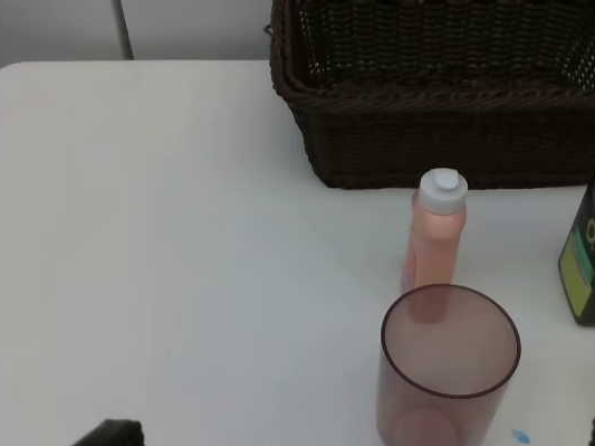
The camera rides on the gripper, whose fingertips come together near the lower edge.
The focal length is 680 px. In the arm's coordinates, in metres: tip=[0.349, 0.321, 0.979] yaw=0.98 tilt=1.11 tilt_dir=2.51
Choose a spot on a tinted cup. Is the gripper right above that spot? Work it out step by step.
Tinted cup: at (449, 375)
Where the gripper would land: below the image
Error right in the image ≈ 0.072 m
Error up in the image ≈ 0.141 m
Image right, in the arm's axes = (cos(yaw), sin(yaw)) = (cos(0.98), sin(0.98)) = (0.557, 0.830)
Image up, in the arm's axes = (-sin(yaw), cos(yaw)) = (-0.830, 0.557)
Move = error right × image right + error up × image up = 0.072 × (0.557, 0.830) + 0.141 × (-0.830, 0.557) = (-0.077, 0.138) m
New position = tip + move = (0.349, 0.321) + (-0.077, 0.138) = (0.272, 0.459) m
Distance to move = √((-0.077)² + 0.138²) = 0.158 m
Lined up (within 0.02 m)? 0.158 ≥ 0.02, so no
